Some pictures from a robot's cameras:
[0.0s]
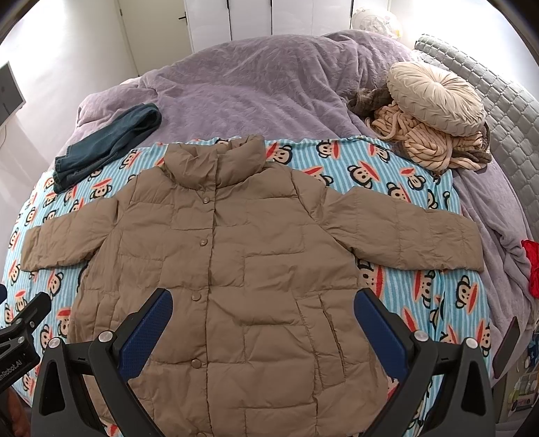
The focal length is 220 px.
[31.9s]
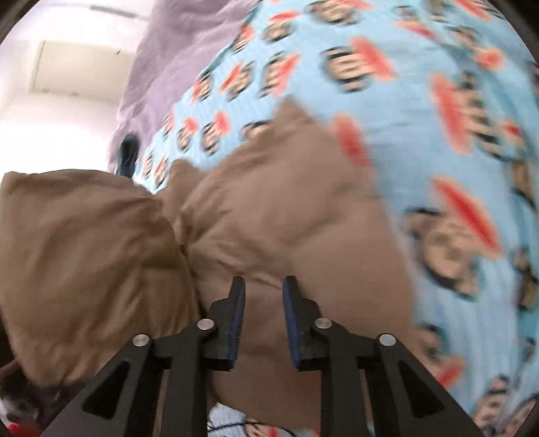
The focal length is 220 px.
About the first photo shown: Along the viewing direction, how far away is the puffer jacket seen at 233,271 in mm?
I'd say 338mm.
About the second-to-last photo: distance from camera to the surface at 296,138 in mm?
Maybe 584mm.
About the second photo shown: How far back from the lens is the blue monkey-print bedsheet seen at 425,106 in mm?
Maybe 134mm.
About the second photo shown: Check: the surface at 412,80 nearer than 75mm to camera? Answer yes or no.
No.
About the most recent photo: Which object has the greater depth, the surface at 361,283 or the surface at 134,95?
The surface at 134,95, by depth.
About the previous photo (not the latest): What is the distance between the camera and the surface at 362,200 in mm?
418mm or so.
